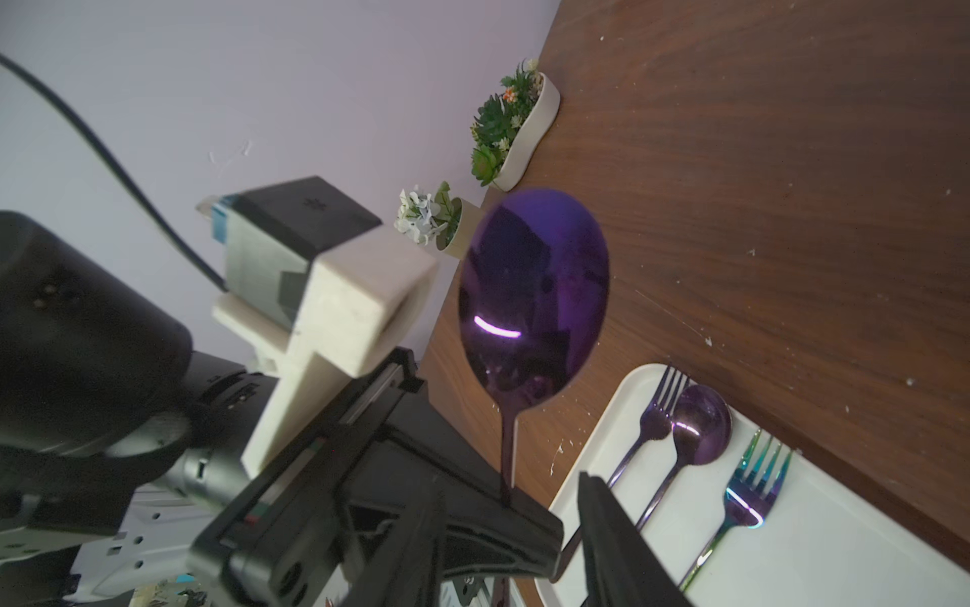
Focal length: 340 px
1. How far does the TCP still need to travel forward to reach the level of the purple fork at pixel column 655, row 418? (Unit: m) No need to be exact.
0.13 m.
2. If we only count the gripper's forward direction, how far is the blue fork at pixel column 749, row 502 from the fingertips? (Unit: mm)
71 mm.
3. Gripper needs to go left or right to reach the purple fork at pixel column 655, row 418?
Right.
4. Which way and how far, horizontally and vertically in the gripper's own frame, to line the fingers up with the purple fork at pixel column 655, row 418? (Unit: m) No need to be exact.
0.12 m right and 0.10 m down.
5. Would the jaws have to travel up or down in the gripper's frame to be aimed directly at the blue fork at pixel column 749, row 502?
Down.
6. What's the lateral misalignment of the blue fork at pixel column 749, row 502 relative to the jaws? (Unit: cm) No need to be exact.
15 cm right.
